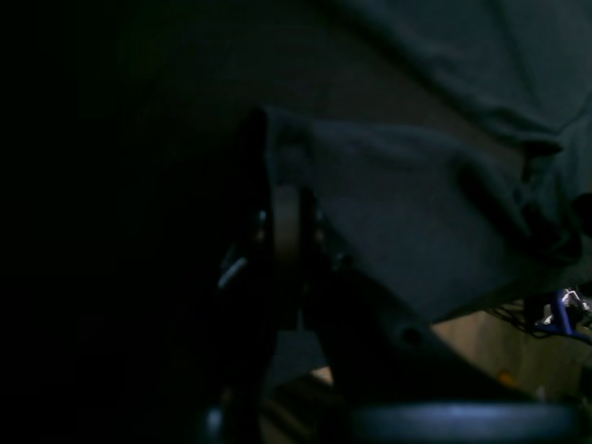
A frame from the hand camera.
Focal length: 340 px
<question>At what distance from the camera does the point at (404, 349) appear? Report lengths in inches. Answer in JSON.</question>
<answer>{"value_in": 2.4}</answer>
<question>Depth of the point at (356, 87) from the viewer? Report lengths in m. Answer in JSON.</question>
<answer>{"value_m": 0.173}</answer>
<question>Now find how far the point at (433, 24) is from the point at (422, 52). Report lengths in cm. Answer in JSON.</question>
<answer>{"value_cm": 2.7}</answer>
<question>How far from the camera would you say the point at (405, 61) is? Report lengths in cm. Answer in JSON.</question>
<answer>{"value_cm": 18.9}</answer>
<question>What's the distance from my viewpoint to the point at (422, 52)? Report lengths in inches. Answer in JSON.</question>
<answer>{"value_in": 7.7}</answer>
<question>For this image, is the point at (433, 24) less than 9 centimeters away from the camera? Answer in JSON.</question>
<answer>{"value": false}</answer>
